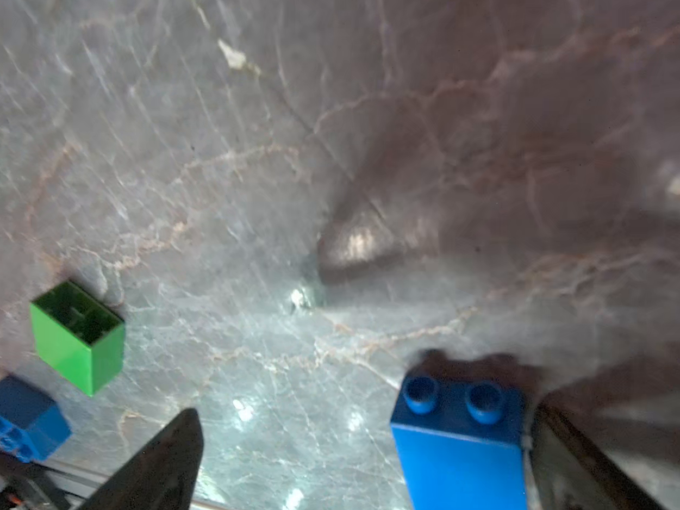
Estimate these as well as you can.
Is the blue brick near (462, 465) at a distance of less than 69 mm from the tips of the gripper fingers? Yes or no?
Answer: Yes
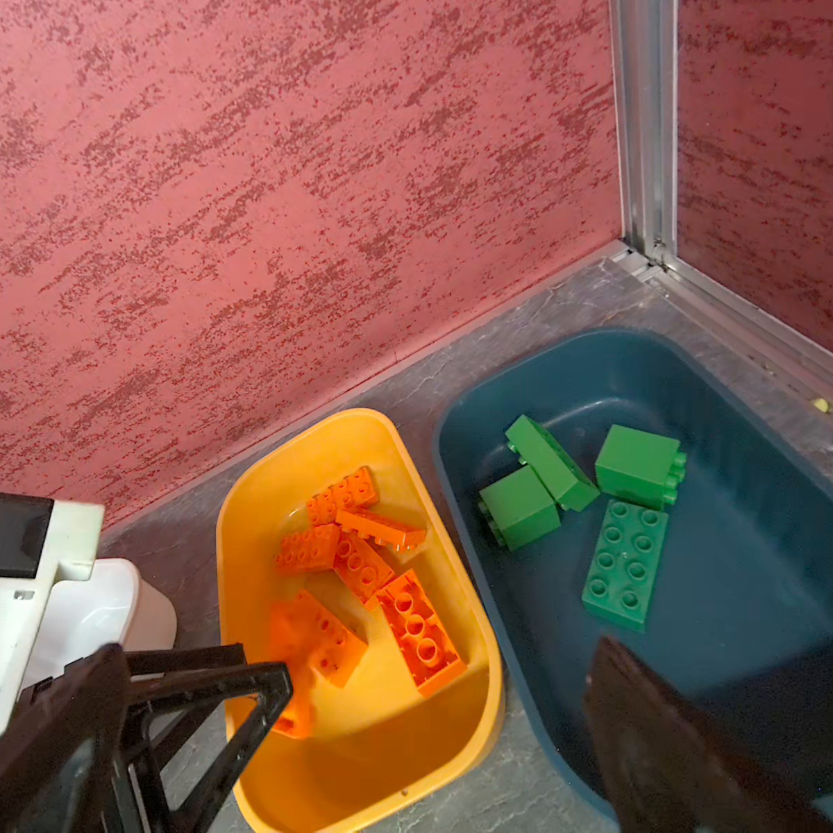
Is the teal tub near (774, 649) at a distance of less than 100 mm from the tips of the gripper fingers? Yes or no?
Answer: No
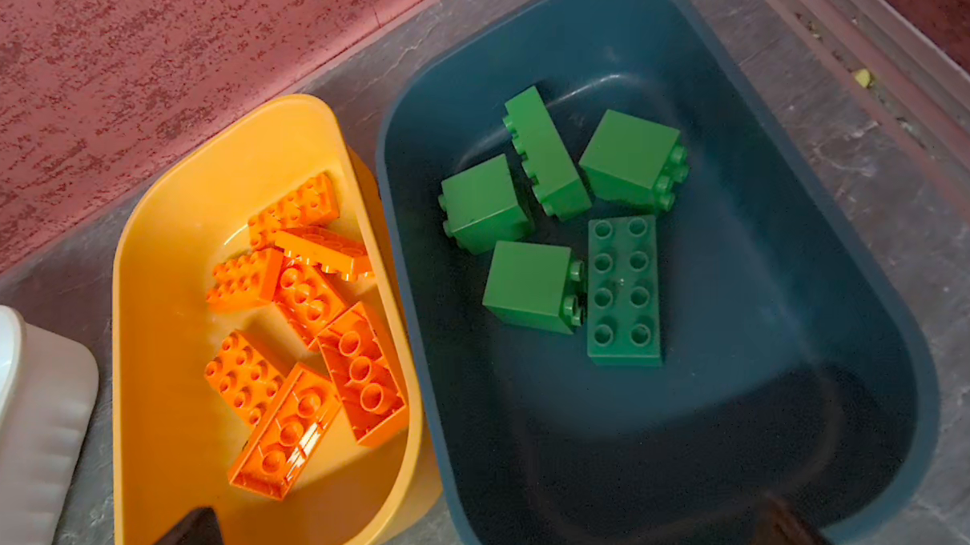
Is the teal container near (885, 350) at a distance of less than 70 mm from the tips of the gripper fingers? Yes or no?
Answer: No
